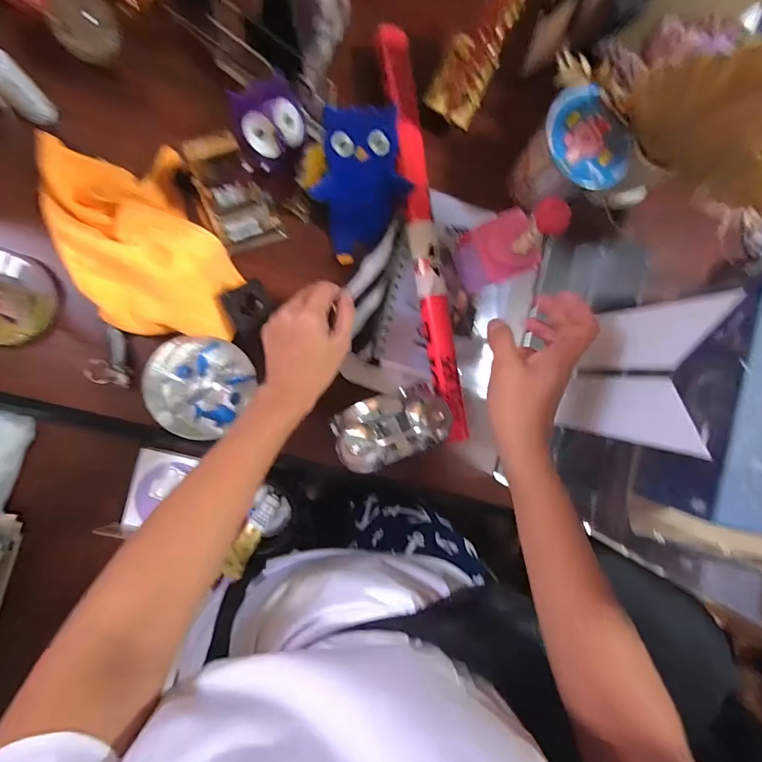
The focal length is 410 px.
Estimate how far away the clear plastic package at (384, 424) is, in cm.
38.7
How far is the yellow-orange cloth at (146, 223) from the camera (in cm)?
40.9
